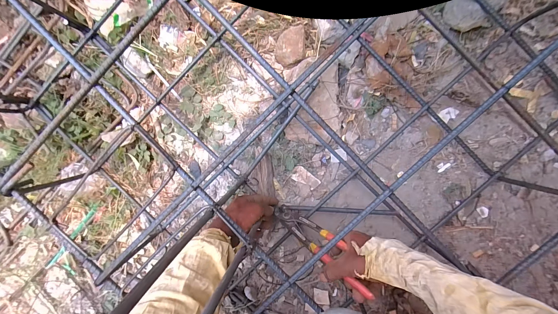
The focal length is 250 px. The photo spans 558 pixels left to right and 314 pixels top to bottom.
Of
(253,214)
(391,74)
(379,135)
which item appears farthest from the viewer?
(379,135)

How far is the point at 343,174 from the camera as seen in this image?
53.7 cm

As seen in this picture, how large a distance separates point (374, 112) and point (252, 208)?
316 millimetres

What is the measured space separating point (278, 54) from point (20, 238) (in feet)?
2.35

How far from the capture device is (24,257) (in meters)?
0.58

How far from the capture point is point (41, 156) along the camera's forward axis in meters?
0.56

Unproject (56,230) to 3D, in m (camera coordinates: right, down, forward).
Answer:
(-0.320, 0.105, 0.361)

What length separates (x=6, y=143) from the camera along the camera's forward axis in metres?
0.54

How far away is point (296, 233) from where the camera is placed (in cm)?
46.5

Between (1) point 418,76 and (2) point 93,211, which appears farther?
(2) point 93,211

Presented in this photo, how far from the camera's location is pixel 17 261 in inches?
22.94

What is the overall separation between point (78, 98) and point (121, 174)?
0.924 feet

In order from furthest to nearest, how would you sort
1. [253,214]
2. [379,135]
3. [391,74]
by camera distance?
[379,135] > [391,74] > [253,214]

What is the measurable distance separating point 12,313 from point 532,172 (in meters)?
1.16

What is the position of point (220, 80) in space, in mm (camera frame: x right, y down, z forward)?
(-129, -169, 554)

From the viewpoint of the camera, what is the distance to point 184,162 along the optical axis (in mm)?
573

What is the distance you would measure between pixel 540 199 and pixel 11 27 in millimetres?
1161

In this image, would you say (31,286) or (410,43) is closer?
(410,43)

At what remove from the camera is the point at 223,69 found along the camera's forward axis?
21.74 inches

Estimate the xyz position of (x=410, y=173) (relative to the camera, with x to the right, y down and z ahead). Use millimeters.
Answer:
(171, 21, 328)

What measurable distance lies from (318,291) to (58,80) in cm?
73.0

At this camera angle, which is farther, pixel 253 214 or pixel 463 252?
pixel 463 252

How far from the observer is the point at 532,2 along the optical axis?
490 millimetres
